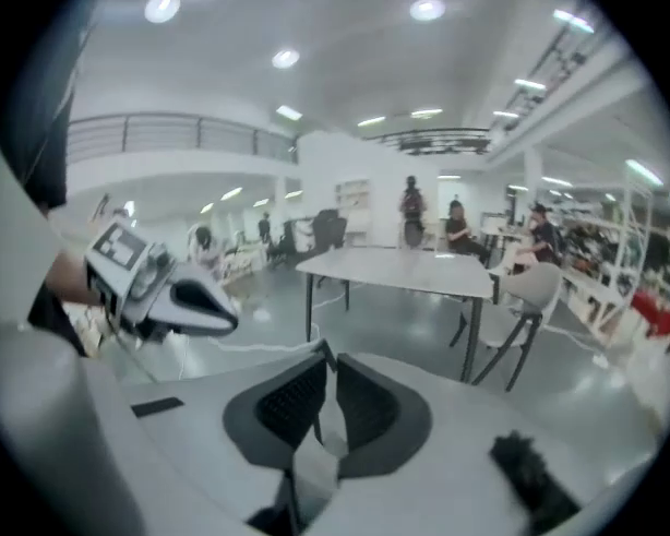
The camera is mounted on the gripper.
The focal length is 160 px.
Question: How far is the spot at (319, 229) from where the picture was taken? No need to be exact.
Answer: Looks like 223 cm.

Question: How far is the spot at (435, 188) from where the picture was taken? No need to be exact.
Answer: Looks like 316 cm.

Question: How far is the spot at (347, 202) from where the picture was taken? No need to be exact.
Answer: Looks like 416 cm.

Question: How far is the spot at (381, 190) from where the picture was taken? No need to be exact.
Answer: Looks like 370 cm.

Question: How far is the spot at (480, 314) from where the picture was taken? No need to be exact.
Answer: Looks like 58 cm.

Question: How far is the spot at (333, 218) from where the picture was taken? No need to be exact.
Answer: Looks like 223 cm.

